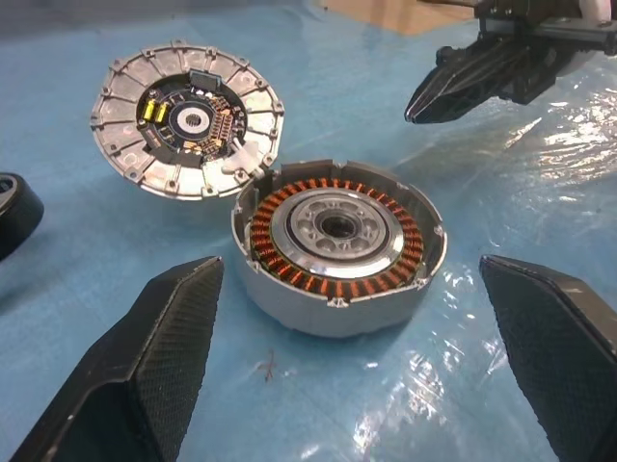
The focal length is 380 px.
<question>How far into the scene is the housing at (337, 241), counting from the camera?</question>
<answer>Somewhere near 16.3 centimetres.</answer>
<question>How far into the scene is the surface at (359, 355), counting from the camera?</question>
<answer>Somewhere near 15.7 centimetres.</answer>
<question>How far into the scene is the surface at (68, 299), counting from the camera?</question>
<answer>Somewhere near 17.0 centimetres.</answer>
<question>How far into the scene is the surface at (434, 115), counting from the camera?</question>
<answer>Somewhere near 21.0 centimetres.</answer>
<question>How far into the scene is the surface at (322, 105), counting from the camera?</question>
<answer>Somewhere near 32.2 centimetres.</answer>
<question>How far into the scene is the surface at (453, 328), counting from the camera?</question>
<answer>Somewhere near 16.9 centimetres.</answer>
